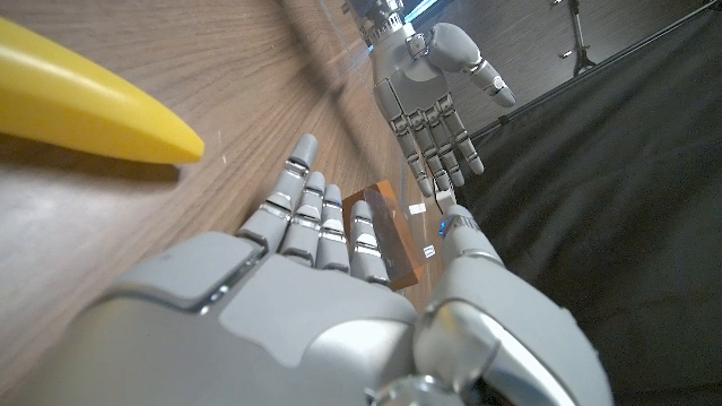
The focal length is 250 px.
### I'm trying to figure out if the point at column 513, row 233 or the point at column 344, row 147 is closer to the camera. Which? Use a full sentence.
In the depth comparison of the point at column 513, row 233 and the point at column 344, row 147, the closer one is the point at column 344, row 147.

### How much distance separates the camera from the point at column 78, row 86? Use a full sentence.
The range from the camera to the point at column 78, row 86 is 0.092 metres.

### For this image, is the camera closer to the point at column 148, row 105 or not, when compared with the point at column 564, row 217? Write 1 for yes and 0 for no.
1

